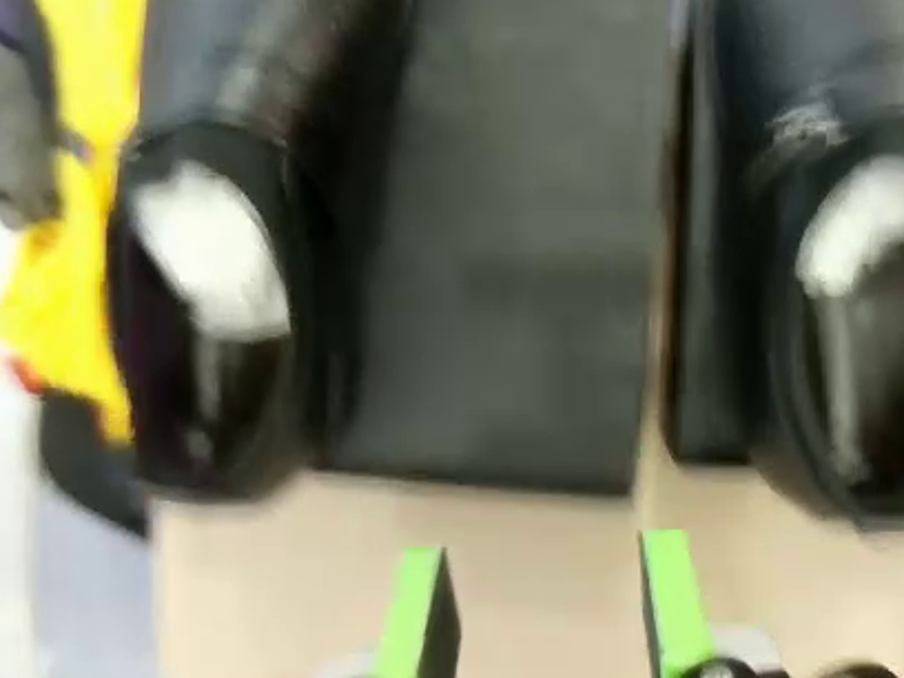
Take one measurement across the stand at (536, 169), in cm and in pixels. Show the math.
Real size ≈ 9.9 cm
Edges: (390, 150), (656, 185)
Size in the image = √((656 − 390)² + (185 − 150)²) = 268 px
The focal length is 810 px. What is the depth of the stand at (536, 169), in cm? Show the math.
Distance = focal length × real size ÷ size in the image = 810 × 9.9 ÷ 268 = 29.9 cm
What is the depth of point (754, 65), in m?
0.235
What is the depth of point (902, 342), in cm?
23.0
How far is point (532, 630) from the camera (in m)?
0.373
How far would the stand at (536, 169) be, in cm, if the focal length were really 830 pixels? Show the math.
Distance = focal length × real size ÷ size in the image = 830 × 9.9 ÷ 268 = 30.7 cm
